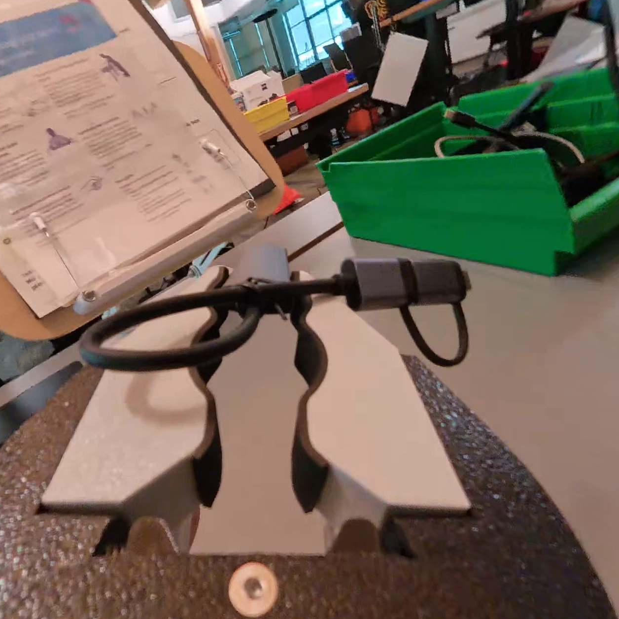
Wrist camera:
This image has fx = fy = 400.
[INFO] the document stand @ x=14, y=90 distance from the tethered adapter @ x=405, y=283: 43.3cm
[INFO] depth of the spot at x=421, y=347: 19.7cm
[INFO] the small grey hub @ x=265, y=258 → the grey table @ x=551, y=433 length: 17.9cm
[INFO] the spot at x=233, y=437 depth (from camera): 28.1cm
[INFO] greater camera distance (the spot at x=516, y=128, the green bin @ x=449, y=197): The spot at x=516, y=128
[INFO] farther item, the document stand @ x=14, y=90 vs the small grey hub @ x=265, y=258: The document stand
